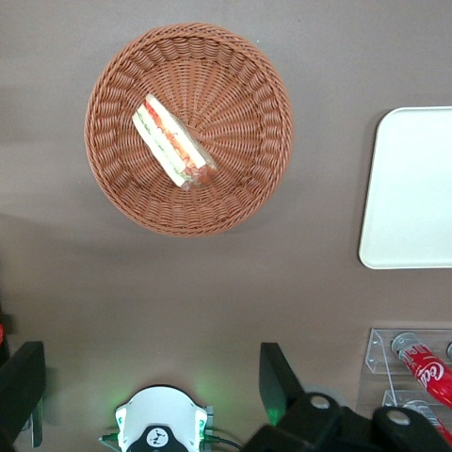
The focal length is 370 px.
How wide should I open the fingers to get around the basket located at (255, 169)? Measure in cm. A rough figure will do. 29 centimetres
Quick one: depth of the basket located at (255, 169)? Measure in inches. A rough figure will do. 22 inches
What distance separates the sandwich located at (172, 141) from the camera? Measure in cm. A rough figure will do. 47 centimetres
